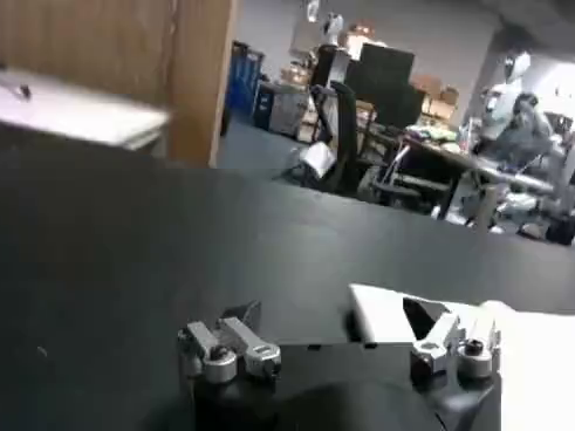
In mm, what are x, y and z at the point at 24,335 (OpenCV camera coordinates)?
(-150, 69, 231)

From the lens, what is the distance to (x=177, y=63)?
123.4cm

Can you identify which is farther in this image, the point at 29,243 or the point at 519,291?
the point at 519,291

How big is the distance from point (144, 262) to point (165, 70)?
112.7cm

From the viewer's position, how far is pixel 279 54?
627.3 cm

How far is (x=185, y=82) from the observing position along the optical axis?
3.850 feet

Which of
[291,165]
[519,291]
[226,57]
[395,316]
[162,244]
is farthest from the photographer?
[291,165]

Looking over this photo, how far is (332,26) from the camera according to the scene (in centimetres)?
393.4

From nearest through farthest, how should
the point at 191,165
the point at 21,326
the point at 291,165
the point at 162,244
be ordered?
the point at 21,326, the point at 162,244, the point at 191,165, the point at 291,165

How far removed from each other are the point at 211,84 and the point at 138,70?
0.403 m

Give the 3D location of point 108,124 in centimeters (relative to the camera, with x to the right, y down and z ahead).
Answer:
(-35.5, -18.1, 79.3)

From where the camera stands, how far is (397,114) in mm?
2476

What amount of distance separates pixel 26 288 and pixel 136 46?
1200 millimetres

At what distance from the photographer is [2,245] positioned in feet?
1.005

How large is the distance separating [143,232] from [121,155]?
253 millimetres

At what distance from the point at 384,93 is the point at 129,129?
1923mm

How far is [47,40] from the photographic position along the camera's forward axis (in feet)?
4.102

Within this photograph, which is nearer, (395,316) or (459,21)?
(395,316)

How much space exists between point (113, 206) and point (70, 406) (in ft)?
0.825

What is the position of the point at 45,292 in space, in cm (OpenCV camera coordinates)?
(-16.1, 5.1, 26.8)

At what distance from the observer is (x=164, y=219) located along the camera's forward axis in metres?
0.410

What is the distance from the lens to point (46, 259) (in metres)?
0.303

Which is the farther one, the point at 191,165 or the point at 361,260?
the point at 191,165
